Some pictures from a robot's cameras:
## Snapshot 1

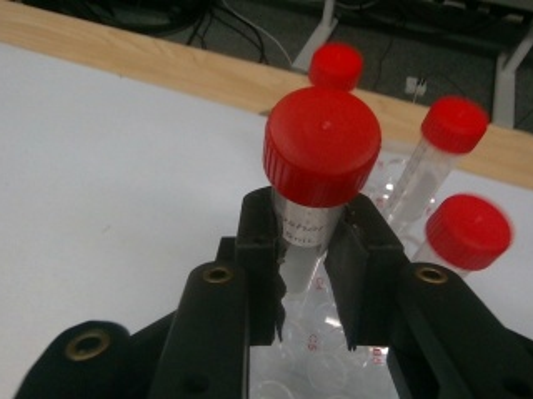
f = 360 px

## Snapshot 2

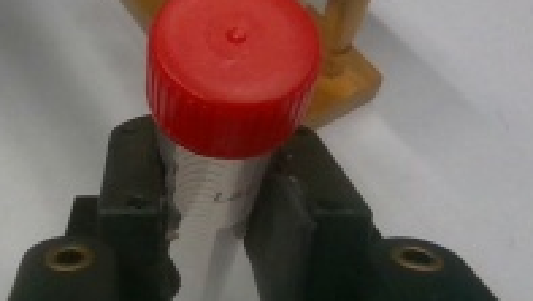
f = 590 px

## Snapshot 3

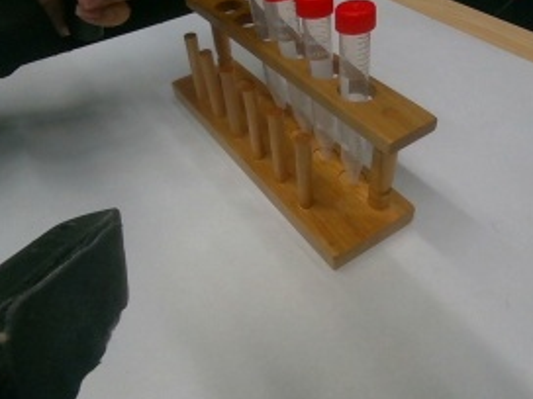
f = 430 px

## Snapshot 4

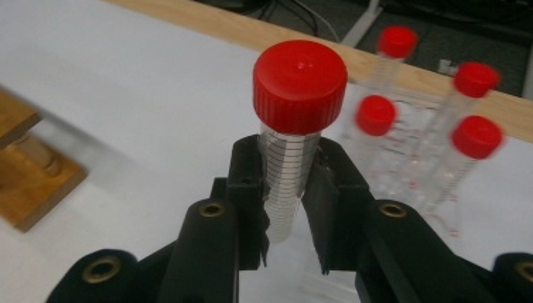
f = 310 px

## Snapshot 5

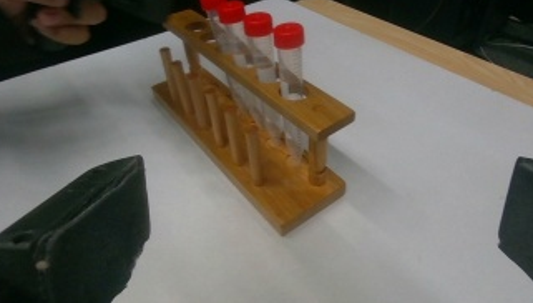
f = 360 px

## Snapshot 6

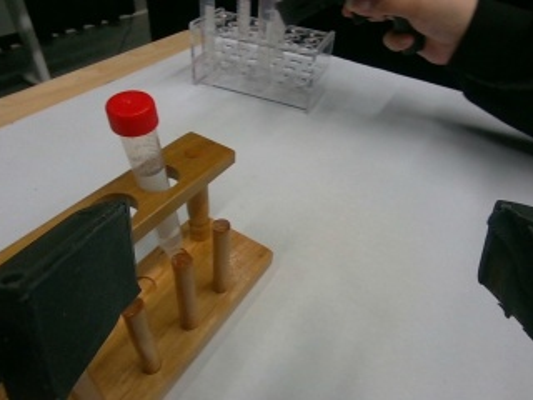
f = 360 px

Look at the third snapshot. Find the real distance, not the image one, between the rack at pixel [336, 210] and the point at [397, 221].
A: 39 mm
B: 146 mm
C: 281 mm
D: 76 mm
A

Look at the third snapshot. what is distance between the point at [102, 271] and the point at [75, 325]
11 mm

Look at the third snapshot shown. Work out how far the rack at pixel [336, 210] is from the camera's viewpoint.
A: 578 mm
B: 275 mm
B

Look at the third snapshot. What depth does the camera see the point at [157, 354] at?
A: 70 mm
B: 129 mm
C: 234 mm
C

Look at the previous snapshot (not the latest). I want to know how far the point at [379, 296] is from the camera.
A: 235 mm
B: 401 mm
A

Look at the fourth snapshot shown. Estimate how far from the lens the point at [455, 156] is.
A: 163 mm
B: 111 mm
A

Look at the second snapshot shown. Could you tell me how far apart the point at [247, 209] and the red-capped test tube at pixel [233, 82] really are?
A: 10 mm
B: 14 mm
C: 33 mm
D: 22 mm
C

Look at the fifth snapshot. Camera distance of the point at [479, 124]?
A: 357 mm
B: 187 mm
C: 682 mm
A

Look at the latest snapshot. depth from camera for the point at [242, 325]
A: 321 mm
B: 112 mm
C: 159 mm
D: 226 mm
D

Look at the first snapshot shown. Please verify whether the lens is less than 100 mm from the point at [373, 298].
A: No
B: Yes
B

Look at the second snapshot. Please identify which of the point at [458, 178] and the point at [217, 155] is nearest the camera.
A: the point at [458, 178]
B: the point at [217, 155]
B

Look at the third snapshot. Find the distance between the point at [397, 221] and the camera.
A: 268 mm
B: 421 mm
A

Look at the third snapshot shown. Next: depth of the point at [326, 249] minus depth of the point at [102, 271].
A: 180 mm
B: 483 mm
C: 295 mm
A

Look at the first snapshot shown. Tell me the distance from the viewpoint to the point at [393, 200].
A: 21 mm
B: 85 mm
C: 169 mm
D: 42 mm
C

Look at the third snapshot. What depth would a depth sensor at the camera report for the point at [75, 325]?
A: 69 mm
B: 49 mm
A

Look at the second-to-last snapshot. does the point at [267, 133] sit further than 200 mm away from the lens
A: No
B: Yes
B

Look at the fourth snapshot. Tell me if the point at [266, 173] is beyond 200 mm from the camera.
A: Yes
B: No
B

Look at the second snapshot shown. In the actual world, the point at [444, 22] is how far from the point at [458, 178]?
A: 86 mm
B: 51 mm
A

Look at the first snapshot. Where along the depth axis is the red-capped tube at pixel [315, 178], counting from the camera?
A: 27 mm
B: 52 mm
B

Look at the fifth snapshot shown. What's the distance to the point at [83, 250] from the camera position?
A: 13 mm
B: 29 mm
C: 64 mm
C

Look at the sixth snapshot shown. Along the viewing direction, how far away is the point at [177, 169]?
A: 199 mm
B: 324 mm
A

